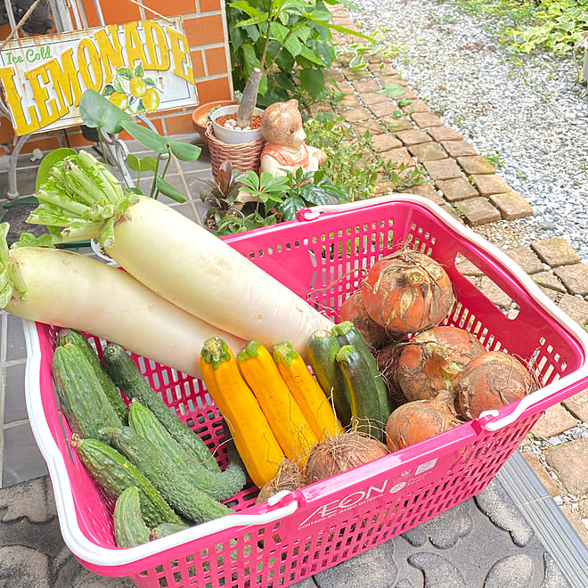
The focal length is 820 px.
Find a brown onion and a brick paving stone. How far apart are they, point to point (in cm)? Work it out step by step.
Brown onion: pixel (435, 361), depth ≈ 81.0 cm
Brick paving stone: pixel (555, 251), depth ≈ 126.3 cm
Offset across the image ≈ 29.4 cm
Depth offset = 126.3 - 81.0 = 45.3 cm
Distance = √(offset across the image² + depth offset²) = √(29.4² + 45.3²) = 54.0 cm
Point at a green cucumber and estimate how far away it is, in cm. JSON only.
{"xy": [154, 404], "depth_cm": 81.3}
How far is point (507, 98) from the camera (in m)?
1.724
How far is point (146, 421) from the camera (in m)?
0.760
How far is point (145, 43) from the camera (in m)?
0.988
